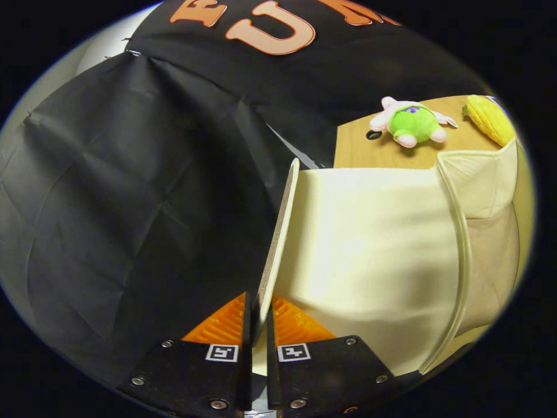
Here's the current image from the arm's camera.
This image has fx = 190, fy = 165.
camera range to the spot at pixel (122, 235) - 43.7 centimetres.
closer one (the spot at pixel (313, 122), the spot at pixel (144, 213)) - The spot at pixel (144, 213).
the spot at pixel (290, 109) observed depth - 74.5 centimetres.
the spot at pixel (254, 134) depth estimate - 78.7 centimetres.
the spot at pixel (144, 213) → the spot at pixel (290, 109) length - 75.4 centimetres.
the spot at pixel (261, 75) observed depth - 60.6 centimetres.
measured depth of the spot at pixel (342, 139) - 60.4 centimetres.
distance the spot at pixel (122, 235) to the spot at pixel (261, 75) - 86.9 centimetres.
